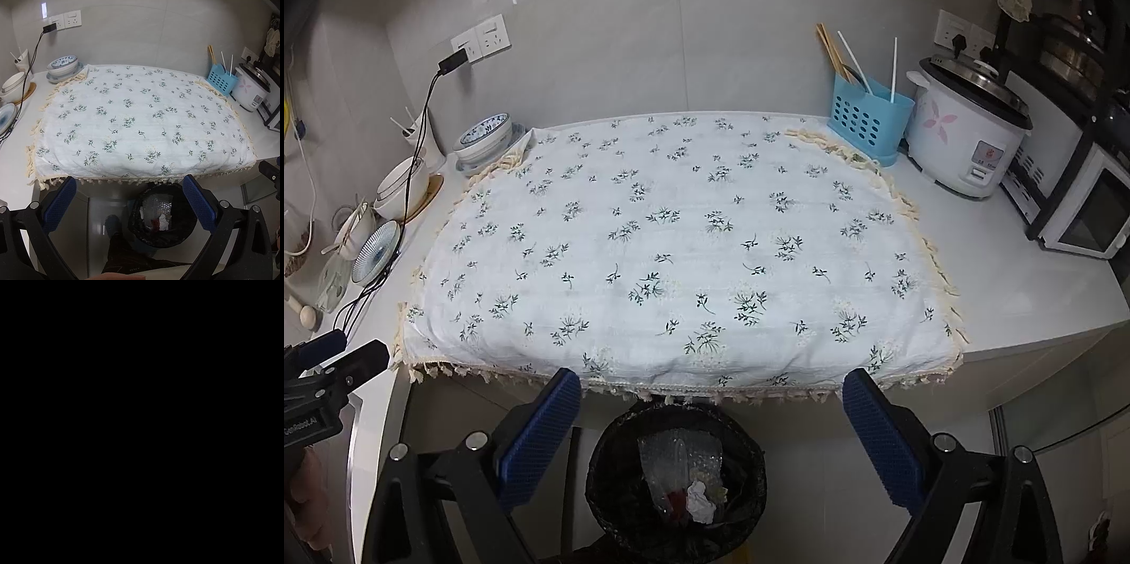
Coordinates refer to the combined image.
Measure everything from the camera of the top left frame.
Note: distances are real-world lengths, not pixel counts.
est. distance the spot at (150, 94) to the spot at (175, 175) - 31.3 centimetres
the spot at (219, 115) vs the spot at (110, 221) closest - The spot at (219, 115)
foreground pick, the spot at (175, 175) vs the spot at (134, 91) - The spot at (175, 175)
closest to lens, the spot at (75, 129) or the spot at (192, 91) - The spot at (75, 129)
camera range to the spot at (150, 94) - 49.2 centimetres
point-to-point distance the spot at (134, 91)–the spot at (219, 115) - 37.5 centimetres
